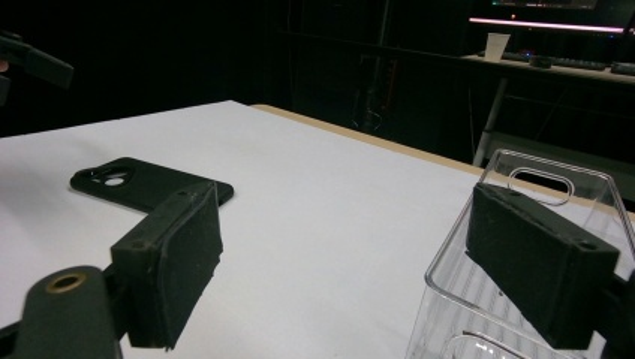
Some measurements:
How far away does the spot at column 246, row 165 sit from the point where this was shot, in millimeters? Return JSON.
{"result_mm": 434}

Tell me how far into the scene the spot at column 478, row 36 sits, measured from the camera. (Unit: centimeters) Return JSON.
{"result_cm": 148.3}

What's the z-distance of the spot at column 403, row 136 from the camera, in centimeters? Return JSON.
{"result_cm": 203.0}

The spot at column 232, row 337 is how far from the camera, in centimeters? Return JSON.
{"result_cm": 20.6}

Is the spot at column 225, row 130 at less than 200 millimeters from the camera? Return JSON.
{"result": false}

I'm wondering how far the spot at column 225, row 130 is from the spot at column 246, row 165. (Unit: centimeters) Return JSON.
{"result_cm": 14.3}

